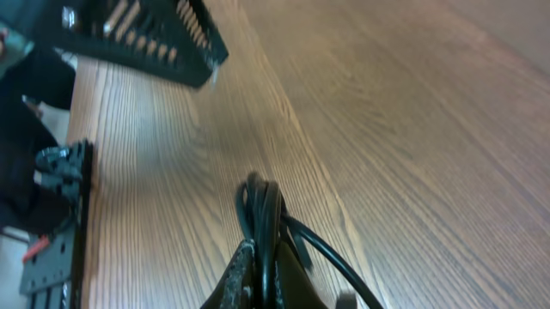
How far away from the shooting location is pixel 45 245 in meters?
0.38

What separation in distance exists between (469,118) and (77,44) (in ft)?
1.55

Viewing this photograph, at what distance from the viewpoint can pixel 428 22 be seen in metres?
0.54

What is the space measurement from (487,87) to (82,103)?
758 millimetres

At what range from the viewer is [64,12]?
11.8 cm

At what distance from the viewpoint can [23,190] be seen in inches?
12.66

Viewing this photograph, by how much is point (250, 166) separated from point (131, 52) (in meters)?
0.30

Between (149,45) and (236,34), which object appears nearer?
(149,45)

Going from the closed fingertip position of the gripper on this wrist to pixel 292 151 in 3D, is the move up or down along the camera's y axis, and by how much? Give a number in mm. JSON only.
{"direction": "up", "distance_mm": 37}

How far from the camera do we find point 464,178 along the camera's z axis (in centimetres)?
36.0

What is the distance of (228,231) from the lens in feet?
1.25

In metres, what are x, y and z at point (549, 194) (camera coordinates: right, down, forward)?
(0.333, 0.050, 0.332)

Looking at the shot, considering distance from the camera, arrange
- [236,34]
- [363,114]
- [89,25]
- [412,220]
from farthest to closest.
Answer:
[236,34], [363,114], [412,220], [89,25]

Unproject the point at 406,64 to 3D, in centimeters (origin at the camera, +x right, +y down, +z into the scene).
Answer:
(23.4, -15.5, 48.6)

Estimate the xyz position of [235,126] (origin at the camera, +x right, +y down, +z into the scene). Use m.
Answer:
(-0.063, -0.045, 0.478)

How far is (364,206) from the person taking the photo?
36.4 cm

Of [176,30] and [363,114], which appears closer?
[176,30]

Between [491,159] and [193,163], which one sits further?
[193,163]

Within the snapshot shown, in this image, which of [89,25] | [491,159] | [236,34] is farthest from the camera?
[236,34]

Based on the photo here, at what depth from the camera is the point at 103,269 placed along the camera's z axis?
38.2cm

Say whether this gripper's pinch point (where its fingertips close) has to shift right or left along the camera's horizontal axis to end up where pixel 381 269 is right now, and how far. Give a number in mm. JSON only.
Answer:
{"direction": "right", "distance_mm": 126}

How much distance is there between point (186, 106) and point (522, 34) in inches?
23.60

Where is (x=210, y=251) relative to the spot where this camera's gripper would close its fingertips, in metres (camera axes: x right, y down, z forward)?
(-0.083, 0.095, 0.274)

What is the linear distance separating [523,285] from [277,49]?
1.697 feet

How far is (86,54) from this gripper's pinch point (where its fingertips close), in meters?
0.12

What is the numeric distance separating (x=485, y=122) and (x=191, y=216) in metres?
0.45

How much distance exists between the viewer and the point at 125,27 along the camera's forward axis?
0.13m
